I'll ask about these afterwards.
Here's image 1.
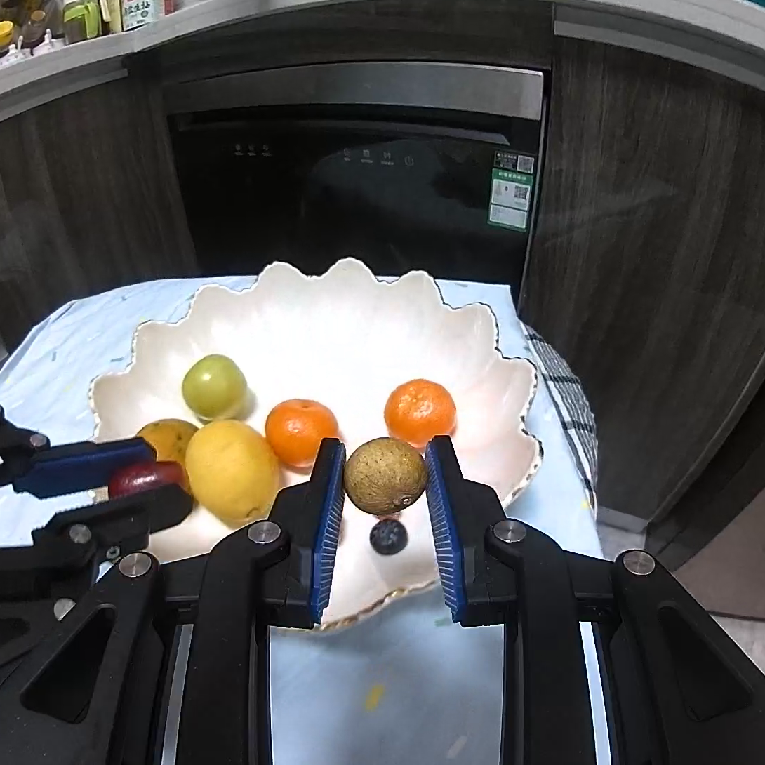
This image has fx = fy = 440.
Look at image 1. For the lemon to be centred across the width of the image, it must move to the right.
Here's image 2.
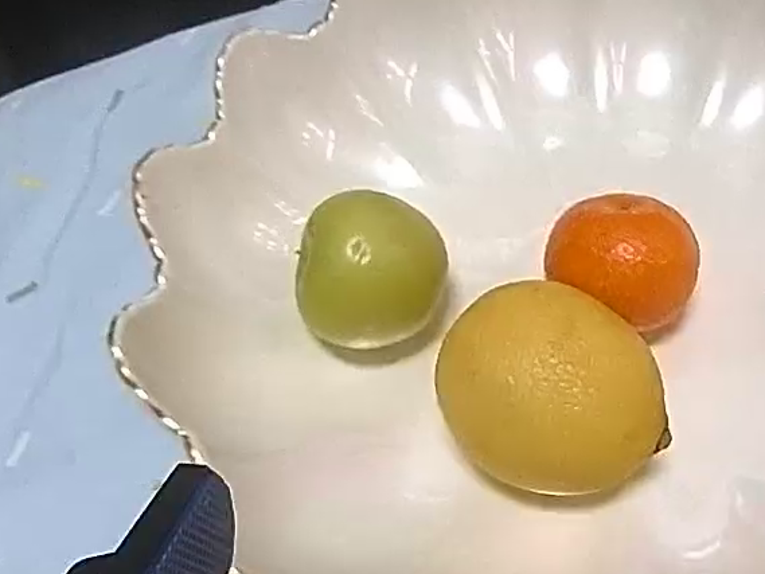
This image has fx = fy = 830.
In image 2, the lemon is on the right.
